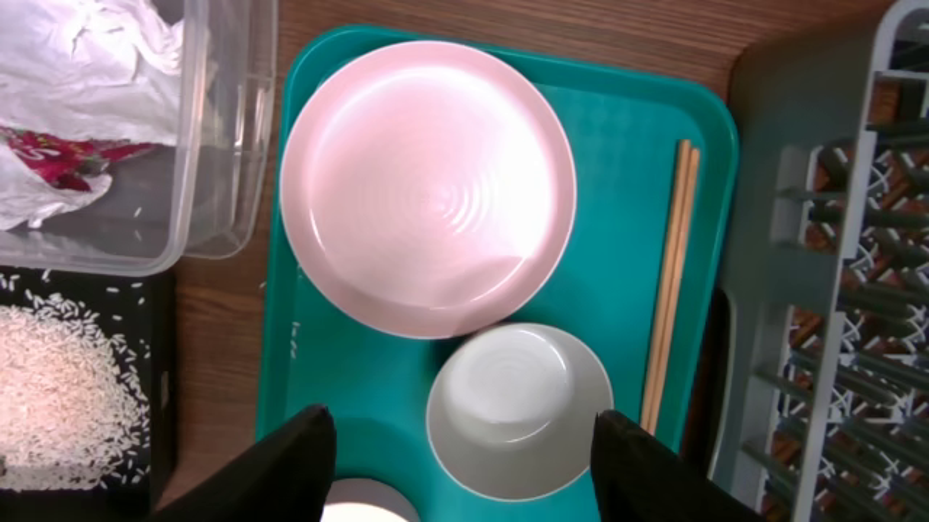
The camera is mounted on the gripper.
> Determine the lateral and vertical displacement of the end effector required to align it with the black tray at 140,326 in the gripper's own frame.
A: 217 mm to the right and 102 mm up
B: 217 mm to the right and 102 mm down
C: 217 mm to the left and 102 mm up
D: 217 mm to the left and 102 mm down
D
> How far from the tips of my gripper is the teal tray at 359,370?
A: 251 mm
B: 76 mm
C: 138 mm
A
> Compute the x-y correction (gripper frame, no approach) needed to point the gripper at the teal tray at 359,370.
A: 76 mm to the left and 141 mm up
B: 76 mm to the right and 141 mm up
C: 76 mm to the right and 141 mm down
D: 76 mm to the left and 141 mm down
D
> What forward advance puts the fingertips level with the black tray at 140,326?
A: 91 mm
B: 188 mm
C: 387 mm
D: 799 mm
B
